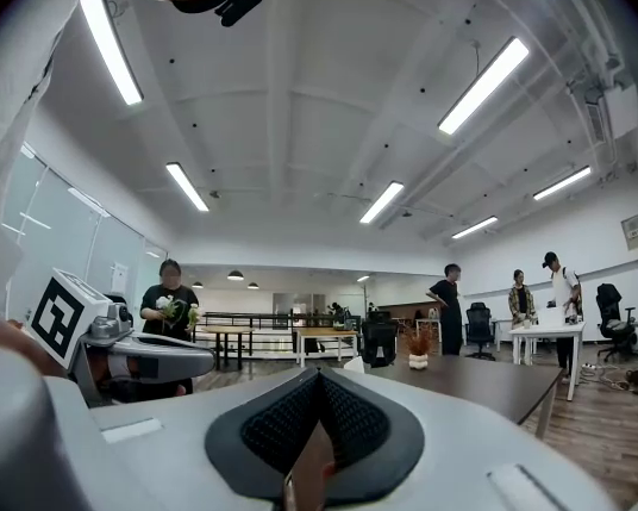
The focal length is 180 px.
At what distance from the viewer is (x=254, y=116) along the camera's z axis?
2.189 metres

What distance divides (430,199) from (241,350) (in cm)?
486.3

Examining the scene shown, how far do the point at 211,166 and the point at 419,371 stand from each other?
4.068 m

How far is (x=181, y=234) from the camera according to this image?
3.735 metres

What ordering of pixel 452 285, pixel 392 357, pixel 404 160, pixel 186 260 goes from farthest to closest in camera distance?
1. pixel 186 260
2. pixel 404 160
3. pixel 452 285
4. pixel 392 357

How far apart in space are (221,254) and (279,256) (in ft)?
4.255

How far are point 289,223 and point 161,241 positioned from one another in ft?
9.609

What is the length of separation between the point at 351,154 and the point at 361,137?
0.365m

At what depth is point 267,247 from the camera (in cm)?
400.9

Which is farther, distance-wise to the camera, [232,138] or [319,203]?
[319,203]

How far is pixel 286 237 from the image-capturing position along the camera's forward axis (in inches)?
164.00

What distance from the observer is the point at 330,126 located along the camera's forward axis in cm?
242.9

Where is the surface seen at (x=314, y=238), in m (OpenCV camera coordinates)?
(-0.099, -0.400, 4.290)

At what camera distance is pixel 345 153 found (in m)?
2.885

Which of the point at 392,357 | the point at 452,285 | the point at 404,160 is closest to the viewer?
the point at 392,357

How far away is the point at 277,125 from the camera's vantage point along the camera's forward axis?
2330mm

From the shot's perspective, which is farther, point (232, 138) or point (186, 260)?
point (186, 260)

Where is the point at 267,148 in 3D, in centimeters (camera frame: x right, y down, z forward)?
(-85.4, -179.9, 276.1)

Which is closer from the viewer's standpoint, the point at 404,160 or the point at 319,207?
the point at 404,160

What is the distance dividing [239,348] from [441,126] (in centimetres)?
414.8

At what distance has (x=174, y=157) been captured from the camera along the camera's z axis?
2.519m

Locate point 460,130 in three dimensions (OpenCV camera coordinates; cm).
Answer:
(203.4, -189.7, 198.3)

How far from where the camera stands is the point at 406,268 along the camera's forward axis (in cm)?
454.7
